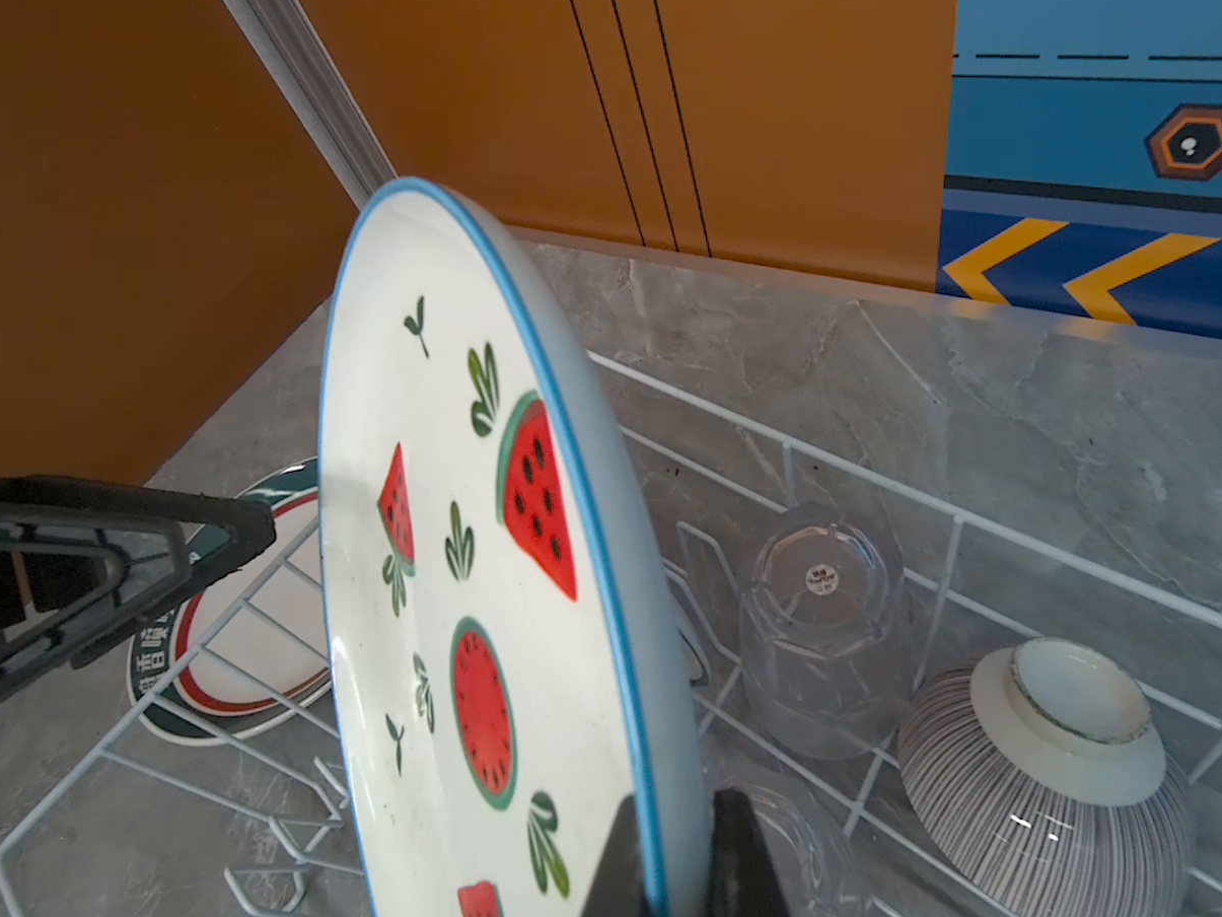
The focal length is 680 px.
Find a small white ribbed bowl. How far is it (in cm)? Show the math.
Pixel: (1043, 778)
Opposite edges: (945, 852), (1161, 743)
Size in pixels = √((1161 − 945)² + (852 − 743)²) = 242 px
Real size ≈ 8.9 cm
Distance from the camera = focal length × real size / size in pixels = 680 × 8.9 / 242 = 25.0 cm
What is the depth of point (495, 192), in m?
0.715
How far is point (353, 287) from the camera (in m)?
0.187
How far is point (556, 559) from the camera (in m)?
0.121
